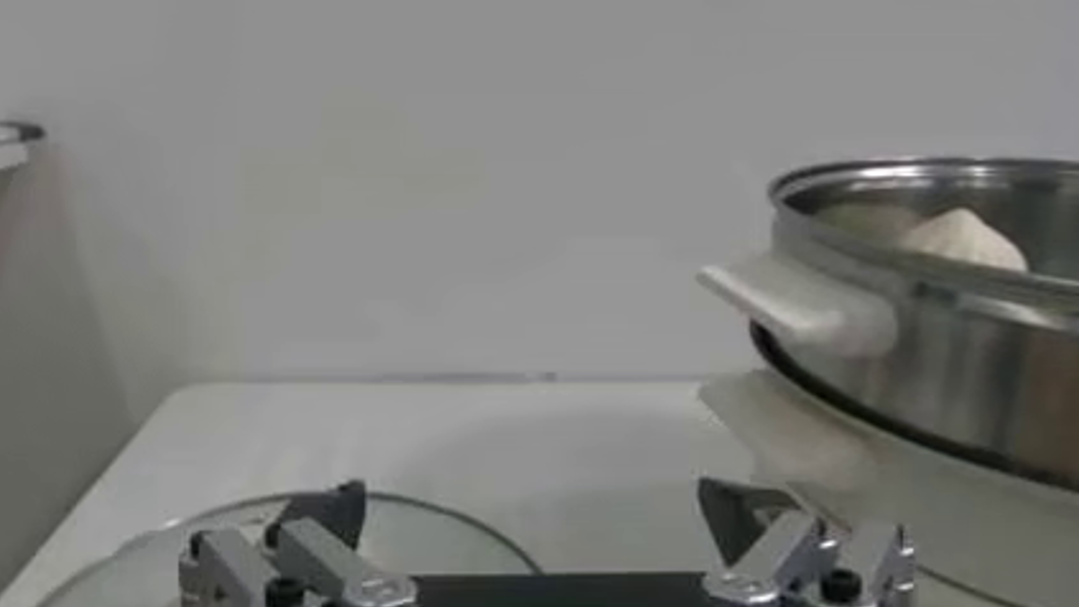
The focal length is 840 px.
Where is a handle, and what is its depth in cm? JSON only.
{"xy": [809, 309], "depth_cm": 32.1}
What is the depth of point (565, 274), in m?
0.71
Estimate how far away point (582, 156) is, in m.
0.68
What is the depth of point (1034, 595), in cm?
30.7
